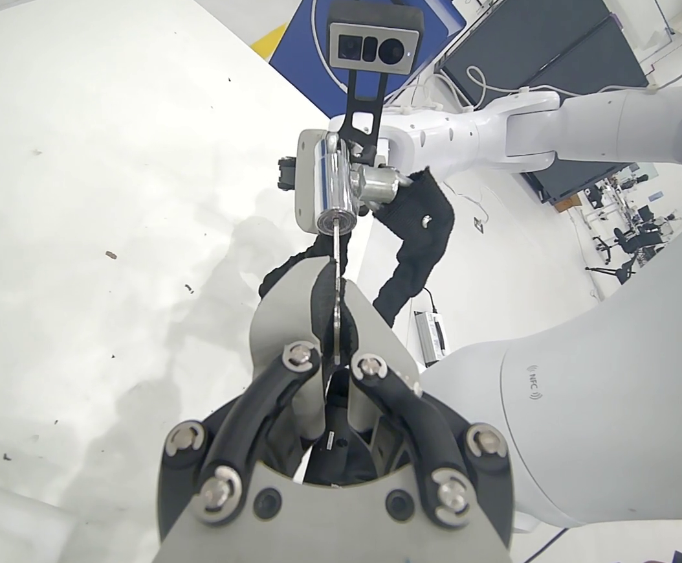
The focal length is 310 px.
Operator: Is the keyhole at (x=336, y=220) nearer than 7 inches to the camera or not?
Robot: yes
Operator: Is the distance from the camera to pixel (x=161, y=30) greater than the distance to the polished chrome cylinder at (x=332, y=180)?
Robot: yes
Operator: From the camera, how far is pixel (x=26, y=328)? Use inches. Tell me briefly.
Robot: Close to 9.5 inches.
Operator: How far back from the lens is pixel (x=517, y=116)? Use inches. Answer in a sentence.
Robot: It's 16.4 inches away.
